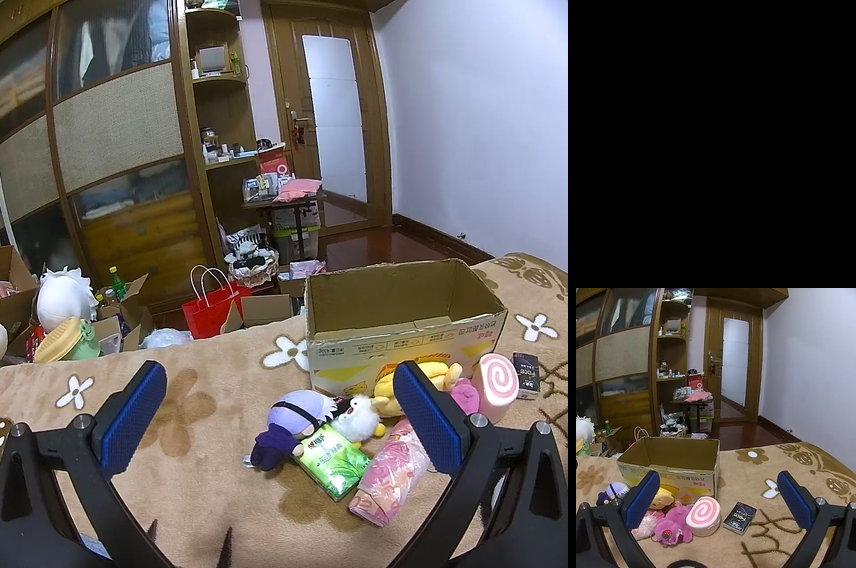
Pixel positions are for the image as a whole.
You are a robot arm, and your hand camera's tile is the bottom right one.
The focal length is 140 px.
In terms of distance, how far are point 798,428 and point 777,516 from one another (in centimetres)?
146.6

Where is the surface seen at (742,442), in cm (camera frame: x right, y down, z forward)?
(30.3, 16.9, 159.6)

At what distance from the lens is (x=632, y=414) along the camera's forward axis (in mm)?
1280

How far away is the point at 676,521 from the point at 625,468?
16.5 cm

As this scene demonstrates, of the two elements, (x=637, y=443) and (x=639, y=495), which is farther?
(x=637, y=443)

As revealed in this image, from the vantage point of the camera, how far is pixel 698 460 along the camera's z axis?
39.3 centimetres

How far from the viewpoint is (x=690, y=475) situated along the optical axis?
9.55 inches

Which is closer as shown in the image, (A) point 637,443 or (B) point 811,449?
(A) point 637,443

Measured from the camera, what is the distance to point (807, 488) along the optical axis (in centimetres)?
29.6

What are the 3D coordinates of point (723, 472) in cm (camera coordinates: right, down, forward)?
(2.2, 13.3, 39.9)

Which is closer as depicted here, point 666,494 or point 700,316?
point 666,494

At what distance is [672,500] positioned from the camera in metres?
0.233

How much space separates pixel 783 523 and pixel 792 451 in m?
0.332

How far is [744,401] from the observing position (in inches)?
83.99

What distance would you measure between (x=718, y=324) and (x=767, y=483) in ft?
6.652

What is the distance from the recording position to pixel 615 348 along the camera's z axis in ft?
2.993

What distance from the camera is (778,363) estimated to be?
163.5 cm
